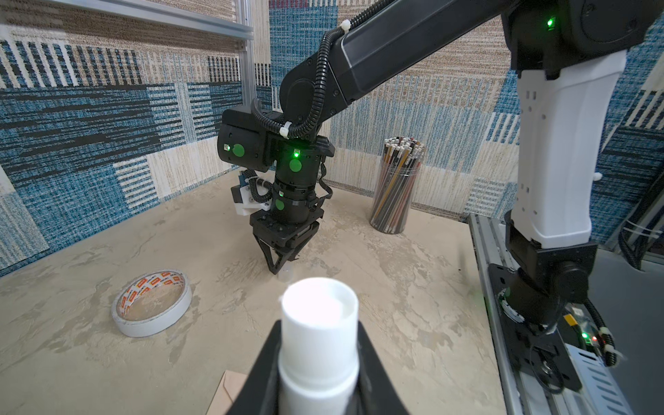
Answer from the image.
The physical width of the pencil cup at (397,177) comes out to 3.1 inches.
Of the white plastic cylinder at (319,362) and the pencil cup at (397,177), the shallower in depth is the white plastic cylinder.
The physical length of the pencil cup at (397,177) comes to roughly 6.1 inches.
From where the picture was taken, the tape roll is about 11.6 inches away.
